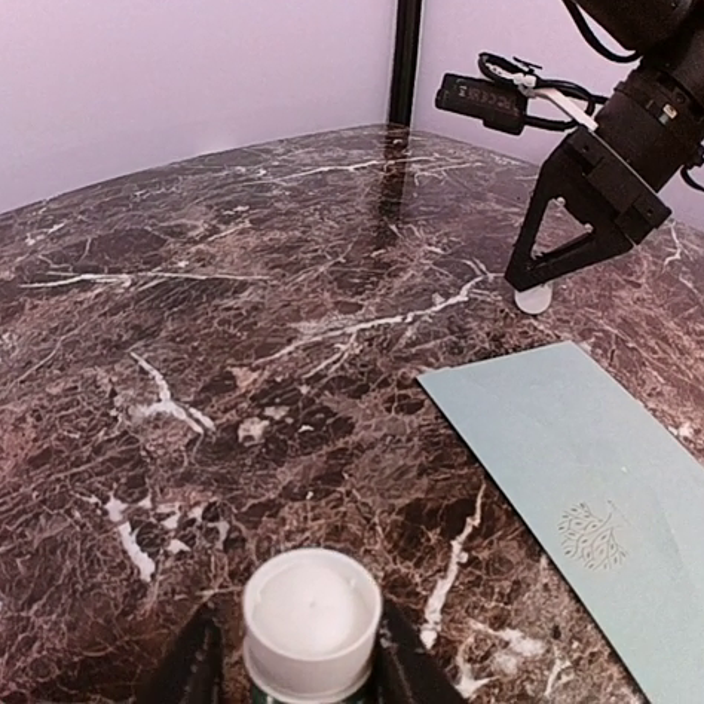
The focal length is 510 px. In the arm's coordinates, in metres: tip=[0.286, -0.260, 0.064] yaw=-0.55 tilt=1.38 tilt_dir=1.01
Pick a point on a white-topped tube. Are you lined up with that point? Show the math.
White-topped tube: pixel (312, 623)
Spot straight below the gripper: (297, 620)
Offset right in the image ≈ 0.001 m
Offset up in the image ≈ -0.012 m
Image right, in the arm's axes = (cos(yaw), sin(yaw)) = (cos(-0.55), sin(-0.55)) = (0.853, -0.523)
Image up, in the arm's axes = (-sin(yaw), cos(yaw)) = (0.523, 0.853)
Move = offset right * image right + offset up * image up = 0.001 * (0.853, -0.523) + (-0.012) * (0.523, 0.853) = (-0.005, -0.011) m
Goal = tip + move = (0.286, -0.260) + (-0.005, -0.011) = (0.281, -0.271) m
Length of the move = sqrt((-0.005)^2 + (-0.011)^2) = 0.012 m
Lined up (within 0.02 m)? 0.012 < 0.02, so yes
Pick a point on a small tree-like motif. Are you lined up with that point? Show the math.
Small tree-like motif: pixel (593, 533)
Spot straight below the gripper: (297, 620)
Offset right in the image ≈ 0.118 m
Offset up in the image ≈ 0.048 m
Image right, in the arm's axes = (cos(yaw), sin(yaw)) = (cos(-0.55), sin(-0.55)) = (0.853, -0.523)
Image up, in the arm's axes = (-sin(yaw), cos(yaw)) = (0.523, 0.853)
Move = offset right * image right + offset up * image up = 0.118 * (0.853, -0.523) + 0.048 * (0.523, 0.853) = (0.126, -0.021) m
Goal = tip + move = (0.286, -0.260) + (0.126, -0.021) = (0.412, -0.281) m
Length of the move = sqrt(0.126^2 + (-0.021)^2) = 0.128 m
Lined up (within 0.02 m)? 0.128 >= 0.02, so no
